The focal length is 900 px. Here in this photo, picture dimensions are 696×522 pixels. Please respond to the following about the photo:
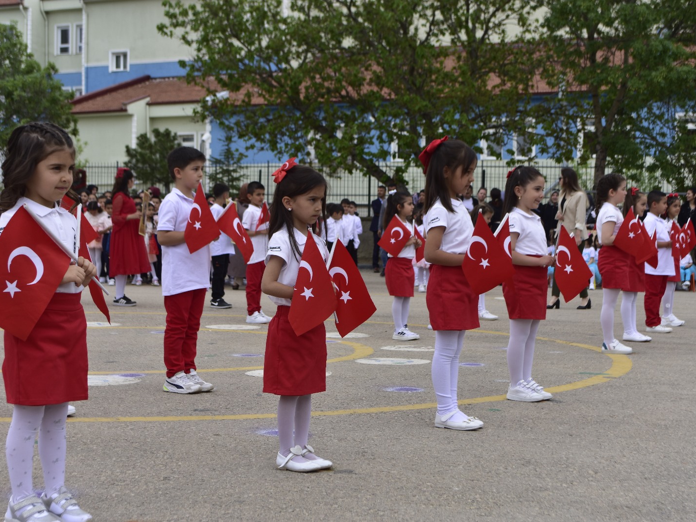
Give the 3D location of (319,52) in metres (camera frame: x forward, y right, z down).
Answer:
(22.45, -0.72, -5.17)

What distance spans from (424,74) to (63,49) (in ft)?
121

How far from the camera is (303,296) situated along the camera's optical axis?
443cm

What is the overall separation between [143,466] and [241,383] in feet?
8.18

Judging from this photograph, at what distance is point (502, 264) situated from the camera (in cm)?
588

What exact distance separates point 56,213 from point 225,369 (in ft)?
13.1

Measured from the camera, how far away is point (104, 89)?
47.7 m

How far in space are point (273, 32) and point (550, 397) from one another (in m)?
17.4

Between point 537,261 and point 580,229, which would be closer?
point 537,261

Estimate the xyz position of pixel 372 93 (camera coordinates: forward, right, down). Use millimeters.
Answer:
(21870, 591, -4055)

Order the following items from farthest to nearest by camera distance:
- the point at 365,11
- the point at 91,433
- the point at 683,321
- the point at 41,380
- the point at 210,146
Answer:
the point at 210,146
the point at 365,11
the point at 683,321
the point at 91,433
the point at 41,380

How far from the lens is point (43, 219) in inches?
150

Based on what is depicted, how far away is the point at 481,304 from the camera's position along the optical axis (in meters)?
12.6

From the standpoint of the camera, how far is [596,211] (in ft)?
33.1

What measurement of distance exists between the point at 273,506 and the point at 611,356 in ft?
18.4

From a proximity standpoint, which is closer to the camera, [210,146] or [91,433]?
[91,433]

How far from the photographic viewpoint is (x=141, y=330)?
1044 cm

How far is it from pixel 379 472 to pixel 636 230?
5.73 meters

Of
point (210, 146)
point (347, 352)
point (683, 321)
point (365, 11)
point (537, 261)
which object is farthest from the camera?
point (210, 146)

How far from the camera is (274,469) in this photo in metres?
4.55

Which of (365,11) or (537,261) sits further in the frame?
(365,11)

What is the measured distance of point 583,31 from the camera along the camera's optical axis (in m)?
22.3

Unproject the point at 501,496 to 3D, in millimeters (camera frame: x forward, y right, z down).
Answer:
(4127, 700, 1074)
